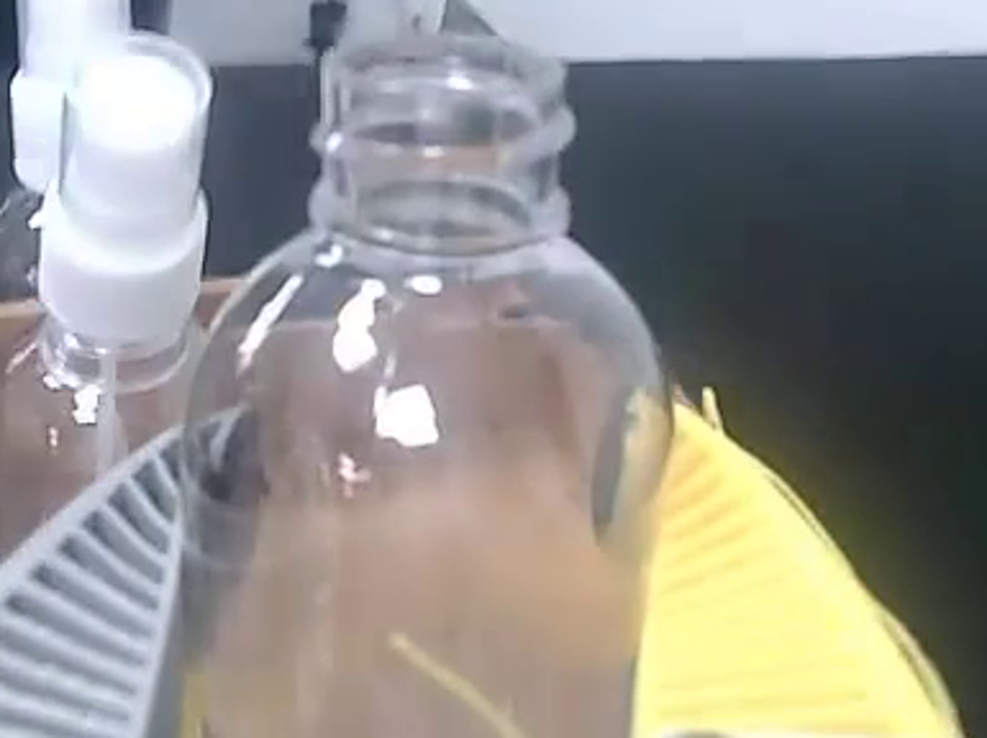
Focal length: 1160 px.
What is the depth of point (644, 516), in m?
0.100
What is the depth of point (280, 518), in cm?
9.6
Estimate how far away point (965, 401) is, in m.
0.401
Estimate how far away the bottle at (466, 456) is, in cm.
10.1
